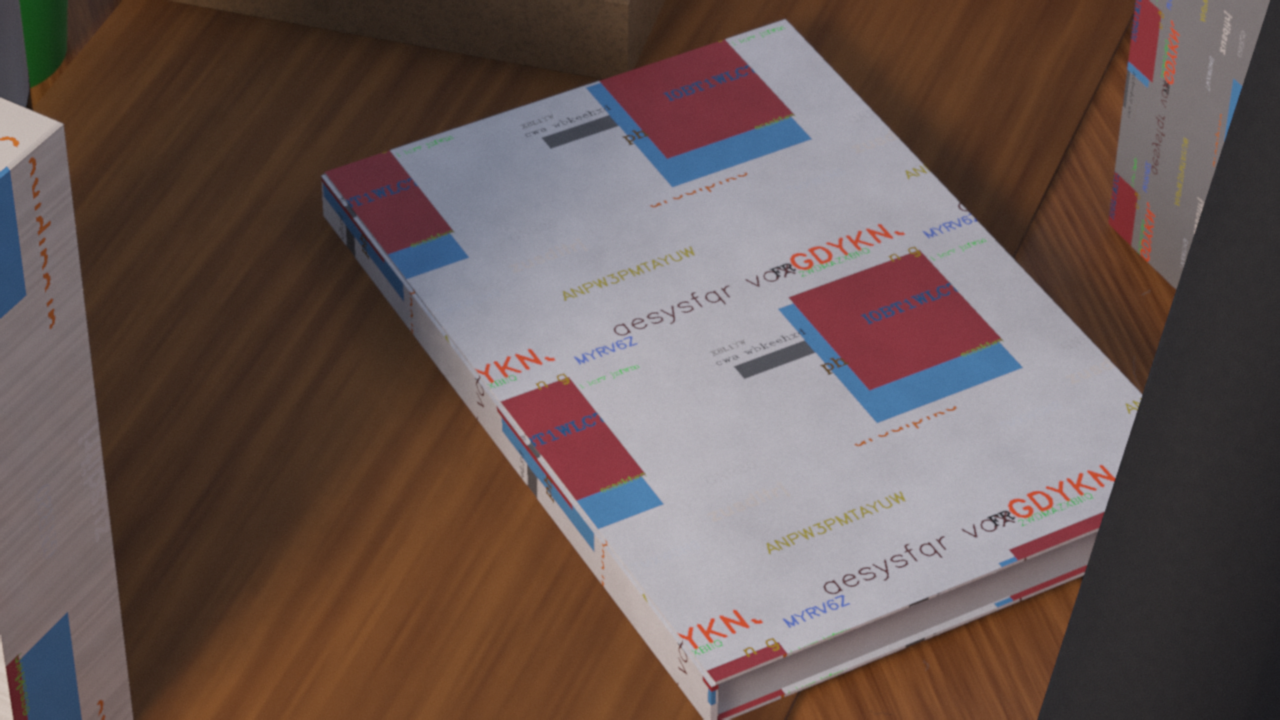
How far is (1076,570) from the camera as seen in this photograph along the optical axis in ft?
3.239

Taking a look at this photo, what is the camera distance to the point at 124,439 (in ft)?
3.351

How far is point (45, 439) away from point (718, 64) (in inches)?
12.87

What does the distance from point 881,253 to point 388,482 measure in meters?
0.157

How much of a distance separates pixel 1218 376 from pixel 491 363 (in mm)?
430

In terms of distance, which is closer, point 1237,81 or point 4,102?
point 4,102

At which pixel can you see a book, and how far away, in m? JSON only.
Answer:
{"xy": [749, 361], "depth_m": 1.024}

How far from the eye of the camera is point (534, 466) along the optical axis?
1000mm

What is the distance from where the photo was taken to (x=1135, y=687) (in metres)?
0.648

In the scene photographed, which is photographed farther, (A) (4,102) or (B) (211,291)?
(B) (211,291)

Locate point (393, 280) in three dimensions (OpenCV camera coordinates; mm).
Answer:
(-69, -22, 1055)

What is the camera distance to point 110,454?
40.04 inches

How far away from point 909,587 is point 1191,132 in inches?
6.56

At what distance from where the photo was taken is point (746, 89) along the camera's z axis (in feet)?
3.649

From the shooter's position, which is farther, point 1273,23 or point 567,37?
point 567,37

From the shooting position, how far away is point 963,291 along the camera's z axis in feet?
3.433

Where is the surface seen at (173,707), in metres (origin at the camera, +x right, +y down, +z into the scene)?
(-0.118, 0.088, 0.949)

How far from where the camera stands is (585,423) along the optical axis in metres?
1.005
